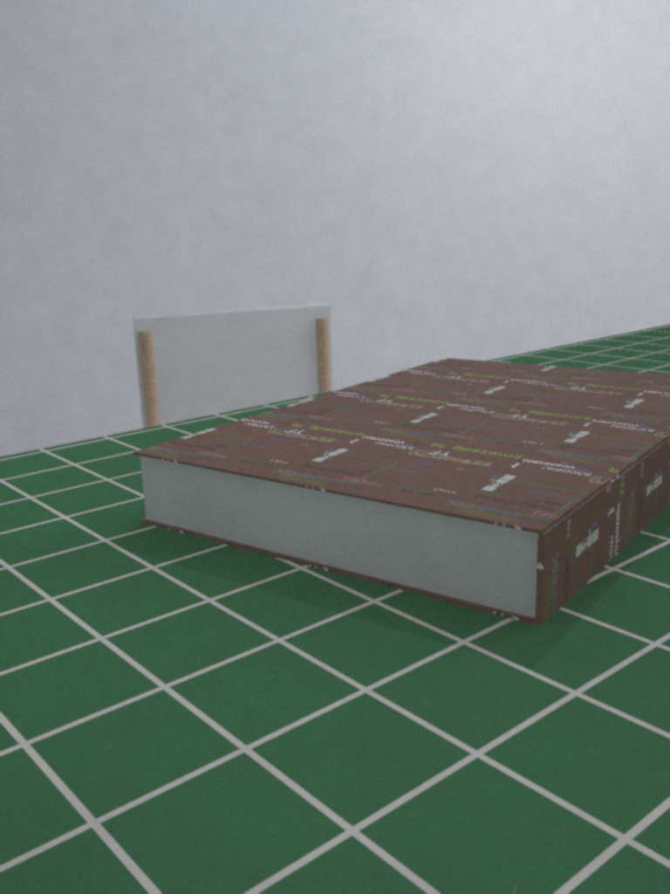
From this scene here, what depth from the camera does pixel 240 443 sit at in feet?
1.134

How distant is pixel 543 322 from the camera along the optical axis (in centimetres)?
284.9

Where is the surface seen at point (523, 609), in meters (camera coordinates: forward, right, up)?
(0.254, 0.055, -0.047)

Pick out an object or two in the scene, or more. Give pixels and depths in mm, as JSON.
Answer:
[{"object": "book", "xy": [435, 480], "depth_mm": 290}]

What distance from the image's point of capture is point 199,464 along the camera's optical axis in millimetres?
319

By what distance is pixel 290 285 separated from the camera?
254.3 centimetres

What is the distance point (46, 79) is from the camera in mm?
2210

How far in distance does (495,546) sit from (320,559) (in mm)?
67

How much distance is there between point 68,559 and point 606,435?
0.208m

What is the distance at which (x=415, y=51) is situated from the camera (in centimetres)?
250.3

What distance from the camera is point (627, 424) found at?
1.165 ft

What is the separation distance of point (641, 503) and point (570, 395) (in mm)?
109

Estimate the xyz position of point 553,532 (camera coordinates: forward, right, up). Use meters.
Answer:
(0.247, 0.062, -0.024)

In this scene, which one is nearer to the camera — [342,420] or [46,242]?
[342,420]

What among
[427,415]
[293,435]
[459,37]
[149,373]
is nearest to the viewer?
[293,435]

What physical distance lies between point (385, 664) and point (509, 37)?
272.2 centimetres

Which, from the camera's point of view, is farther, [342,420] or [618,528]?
[342,420]

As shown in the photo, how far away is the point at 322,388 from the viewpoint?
191.9 centimetres
